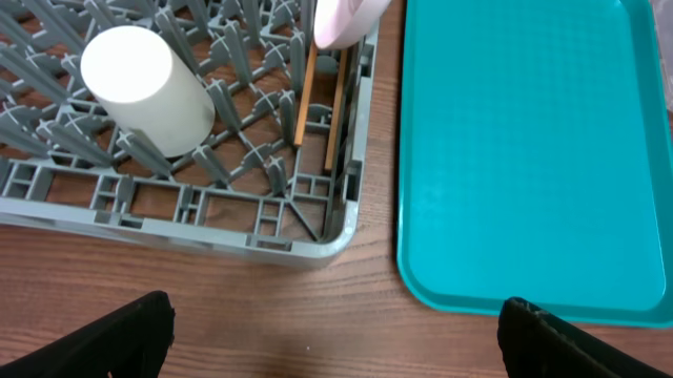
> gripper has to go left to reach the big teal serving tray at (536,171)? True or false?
false
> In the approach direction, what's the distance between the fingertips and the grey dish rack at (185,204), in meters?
0.194 m forward.
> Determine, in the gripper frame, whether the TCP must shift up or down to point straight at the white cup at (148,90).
It's up.
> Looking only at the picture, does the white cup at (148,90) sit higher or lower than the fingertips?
The white cup at (148,90) is higher in the picture.
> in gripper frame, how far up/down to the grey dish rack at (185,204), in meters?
Shift 0.072 m down.
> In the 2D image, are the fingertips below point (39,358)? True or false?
False.
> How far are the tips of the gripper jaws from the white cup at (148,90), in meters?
Something like 0.201 m.
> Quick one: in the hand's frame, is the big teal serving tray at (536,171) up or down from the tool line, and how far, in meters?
The gripper should go 0.069 m down.
